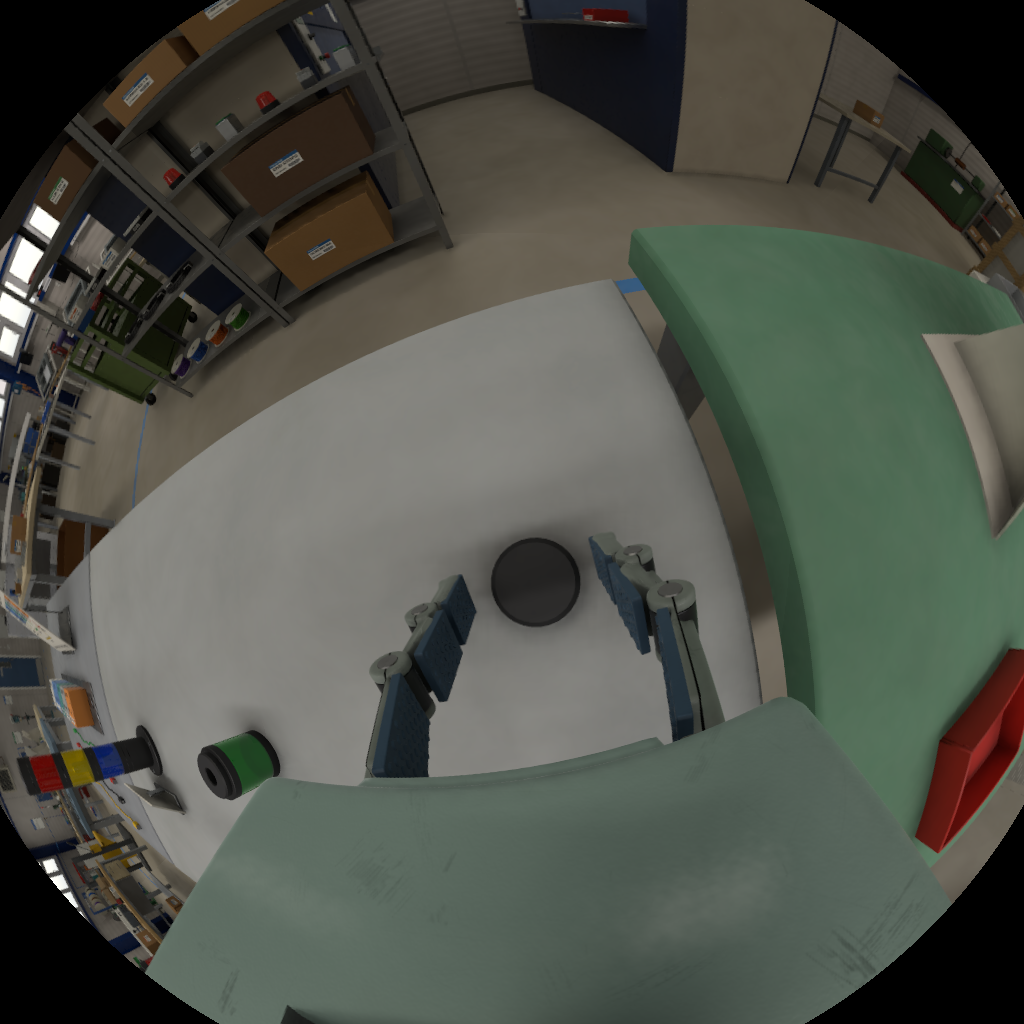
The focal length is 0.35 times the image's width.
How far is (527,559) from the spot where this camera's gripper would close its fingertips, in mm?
30

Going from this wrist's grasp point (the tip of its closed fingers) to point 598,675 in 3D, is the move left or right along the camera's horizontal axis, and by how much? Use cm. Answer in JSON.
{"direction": "right", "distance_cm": 4.2}

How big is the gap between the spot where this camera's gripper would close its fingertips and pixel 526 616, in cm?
2.8

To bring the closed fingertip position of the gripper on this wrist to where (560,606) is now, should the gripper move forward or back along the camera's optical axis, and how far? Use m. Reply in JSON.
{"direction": "forward", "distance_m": 0.019}

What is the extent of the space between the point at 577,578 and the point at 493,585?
0.046 meters

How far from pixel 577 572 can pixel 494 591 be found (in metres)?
0.047

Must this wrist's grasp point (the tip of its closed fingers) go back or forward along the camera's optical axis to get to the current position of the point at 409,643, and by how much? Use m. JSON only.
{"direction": "back", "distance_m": 0.039}

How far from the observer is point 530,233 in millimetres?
1248

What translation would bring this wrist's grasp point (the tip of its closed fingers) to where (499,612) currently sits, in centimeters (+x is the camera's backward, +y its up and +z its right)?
(-4.1, -2.2, -1.7)

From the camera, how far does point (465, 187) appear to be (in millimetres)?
1413

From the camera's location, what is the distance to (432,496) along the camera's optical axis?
0.744 feet

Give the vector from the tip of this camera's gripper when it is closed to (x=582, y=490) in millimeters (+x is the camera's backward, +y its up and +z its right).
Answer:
(-46, 51, 33)

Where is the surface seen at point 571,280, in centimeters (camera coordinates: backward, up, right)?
(-116.1, 89.5, 23.0)

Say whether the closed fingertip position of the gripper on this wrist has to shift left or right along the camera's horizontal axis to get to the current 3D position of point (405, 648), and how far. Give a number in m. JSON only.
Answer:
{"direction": "left", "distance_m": 0.049}

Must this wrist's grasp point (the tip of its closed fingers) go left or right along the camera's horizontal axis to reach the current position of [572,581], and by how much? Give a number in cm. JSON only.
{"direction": "right", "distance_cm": 2.3}

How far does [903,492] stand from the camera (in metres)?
0.125

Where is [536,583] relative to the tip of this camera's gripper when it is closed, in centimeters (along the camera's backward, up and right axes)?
(-2.4, 0.0, 0.4)

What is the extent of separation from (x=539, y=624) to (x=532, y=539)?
0.155 ft

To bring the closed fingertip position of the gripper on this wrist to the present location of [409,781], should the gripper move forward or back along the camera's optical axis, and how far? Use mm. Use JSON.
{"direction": "back", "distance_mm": 119}

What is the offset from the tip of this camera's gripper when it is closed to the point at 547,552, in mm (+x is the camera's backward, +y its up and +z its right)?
(-26, 16, 10)
